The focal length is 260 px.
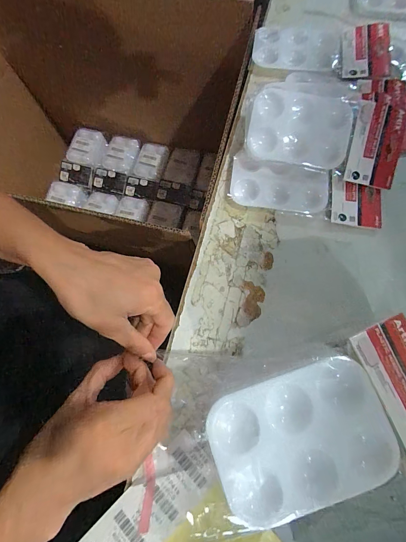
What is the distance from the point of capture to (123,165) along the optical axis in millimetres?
808

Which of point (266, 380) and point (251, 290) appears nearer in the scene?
point (266, 380)

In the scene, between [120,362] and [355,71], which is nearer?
[120,362]

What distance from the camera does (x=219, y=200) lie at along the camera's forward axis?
0.348 meters

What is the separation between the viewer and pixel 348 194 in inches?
13.19

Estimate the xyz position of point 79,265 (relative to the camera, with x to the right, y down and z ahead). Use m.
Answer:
(-0.095, -0.004, 0.207)

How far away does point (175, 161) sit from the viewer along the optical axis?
0.794 metres

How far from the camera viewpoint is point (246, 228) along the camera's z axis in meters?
0.338

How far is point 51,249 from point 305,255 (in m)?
0.273

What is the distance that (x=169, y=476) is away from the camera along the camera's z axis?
280 mm

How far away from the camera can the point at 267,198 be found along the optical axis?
334 millimetres

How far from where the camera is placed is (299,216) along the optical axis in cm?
33.3

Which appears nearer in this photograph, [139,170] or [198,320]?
[198,320]

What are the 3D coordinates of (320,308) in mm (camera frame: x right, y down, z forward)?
(141, 44, 313)

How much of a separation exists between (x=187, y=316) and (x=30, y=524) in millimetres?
202

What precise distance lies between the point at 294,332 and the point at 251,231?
5.28 inches

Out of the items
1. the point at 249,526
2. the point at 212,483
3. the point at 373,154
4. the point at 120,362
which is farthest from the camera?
the point at 373,154

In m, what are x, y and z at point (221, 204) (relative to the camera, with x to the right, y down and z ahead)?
(0.025, -0.088, 0.345)

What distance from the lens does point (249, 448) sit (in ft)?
0.614

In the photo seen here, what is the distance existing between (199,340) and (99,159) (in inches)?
28.62

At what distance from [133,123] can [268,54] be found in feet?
1.700

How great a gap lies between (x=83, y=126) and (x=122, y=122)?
0.142 meters

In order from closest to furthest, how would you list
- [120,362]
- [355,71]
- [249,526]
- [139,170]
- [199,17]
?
[249,526], [120,362], [355,71], [199,17], [139,170]
